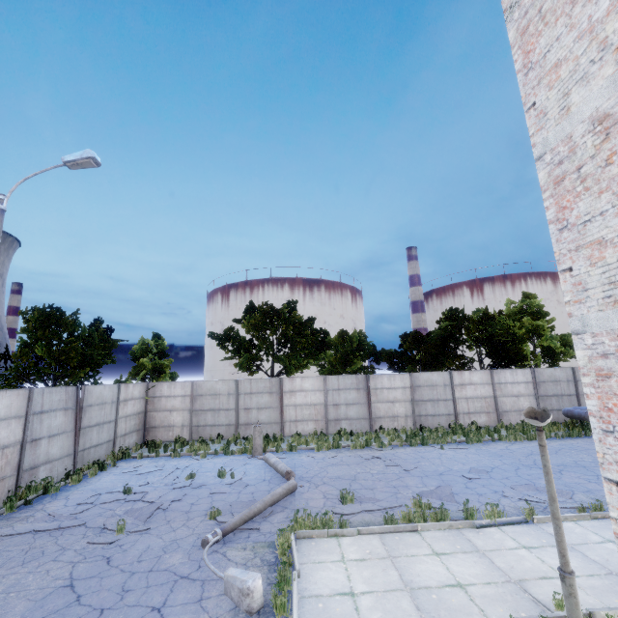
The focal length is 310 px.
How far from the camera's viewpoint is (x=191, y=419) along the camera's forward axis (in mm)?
19781

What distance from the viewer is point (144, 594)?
5.75 meters

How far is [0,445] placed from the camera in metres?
9.97

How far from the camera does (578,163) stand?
17.4 feet

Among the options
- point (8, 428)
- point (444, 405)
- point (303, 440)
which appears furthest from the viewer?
point (444, 405)

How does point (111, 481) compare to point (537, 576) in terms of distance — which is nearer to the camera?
point (537, 576)

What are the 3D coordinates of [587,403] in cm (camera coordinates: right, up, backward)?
(474, -160, -525)

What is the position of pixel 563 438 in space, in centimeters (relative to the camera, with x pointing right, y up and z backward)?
(1370, -699, -1664)

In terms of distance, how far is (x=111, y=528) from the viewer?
8.20 meters

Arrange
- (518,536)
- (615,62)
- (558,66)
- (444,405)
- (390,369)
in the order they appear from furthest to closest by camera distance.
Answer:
(390,369) → (444,405) → (518,536) → (558,66) → (615,62)

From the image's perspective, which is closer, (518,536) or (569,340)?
(518,536)

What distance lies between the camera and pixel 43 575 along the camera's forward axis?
643cm

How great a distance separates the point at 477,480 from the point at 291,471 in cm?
668

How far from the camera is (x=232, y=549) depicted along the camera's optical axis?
280 inches

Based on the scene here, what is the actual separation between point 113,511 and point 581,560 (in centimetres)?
1201

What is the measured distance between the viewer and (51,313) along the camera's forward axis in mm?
17359

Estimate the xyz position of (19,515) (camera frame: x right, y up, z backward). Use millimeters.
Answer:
(-8833, -6297, -9438)

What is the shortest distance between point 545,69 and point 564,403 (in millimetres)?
22830

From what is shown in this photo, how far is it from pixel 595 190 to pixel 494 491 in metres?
9.31

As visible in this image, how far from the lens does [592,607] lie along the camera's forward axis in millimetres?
4941

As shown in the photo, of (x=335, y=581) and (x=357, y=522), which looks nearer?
(x=335, y=581)

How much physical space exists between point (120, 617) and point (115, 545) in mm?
2821

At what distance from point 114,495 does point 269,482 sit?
532cm
